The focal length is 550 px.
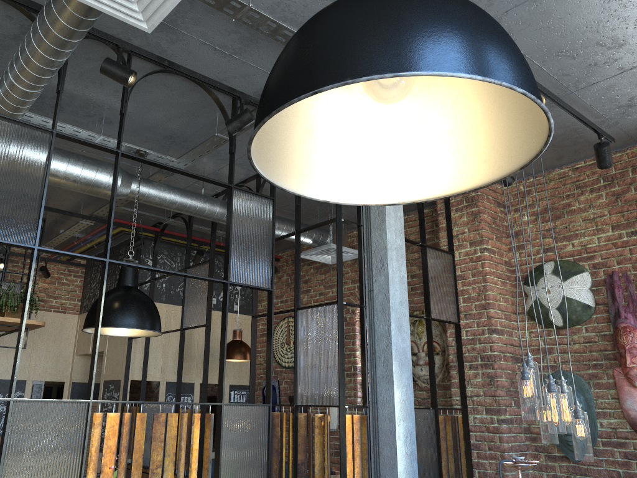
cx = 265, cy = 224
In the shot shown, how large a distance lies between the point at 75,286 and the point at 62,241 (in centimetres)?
132

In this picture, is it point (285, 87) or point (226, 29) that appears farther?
point (226, 29)

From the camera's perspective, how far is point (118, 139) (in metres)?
2.94

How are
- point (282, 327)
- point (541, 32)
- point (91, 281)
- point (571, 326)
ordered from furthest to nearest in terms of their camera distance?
point (91, 281), point (282, 327), point (571, 326), point (541, 32)

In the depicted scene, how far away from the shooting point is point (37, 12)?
8.45 feet

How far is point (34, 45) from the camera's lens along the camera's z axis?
2.51 metres

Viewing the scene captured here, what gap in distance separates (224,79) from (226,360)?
344cm

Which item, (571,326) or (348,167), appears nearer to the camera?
(348,167)

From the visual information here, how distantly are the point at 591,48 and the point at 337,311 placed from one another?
2123 mm

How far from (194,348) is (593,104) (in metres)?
4.80

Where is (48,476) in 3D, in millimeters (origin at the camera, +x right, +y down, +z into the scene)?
(-927, 1071, 2336)

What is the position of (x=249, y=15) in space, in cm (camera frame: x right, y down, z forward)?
(-8, -100, 261)

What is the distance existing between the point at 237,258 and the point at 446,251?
2.18 metres

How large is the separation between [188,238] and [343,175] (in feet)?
14.3

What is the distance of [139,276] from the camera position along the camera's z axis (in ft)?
20.9

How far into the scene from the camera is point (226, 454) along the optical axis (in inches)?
114

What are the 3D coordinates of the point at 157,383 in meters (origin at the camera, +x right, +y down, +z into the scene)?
(-1.22, 1.78, 6.18)

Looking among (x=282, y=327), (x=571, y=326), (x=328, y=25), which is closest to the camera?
(x=328, y=25)

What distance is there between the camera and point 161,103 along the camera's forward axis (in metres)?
3.67

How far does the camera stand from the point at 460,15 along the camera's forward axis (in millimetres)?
822

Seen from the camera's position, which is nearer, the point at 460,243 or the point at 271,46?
the point at 271,46

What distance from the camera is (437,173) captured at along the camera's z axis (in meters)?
1.21

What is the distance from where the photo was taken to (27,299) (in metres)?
2.43
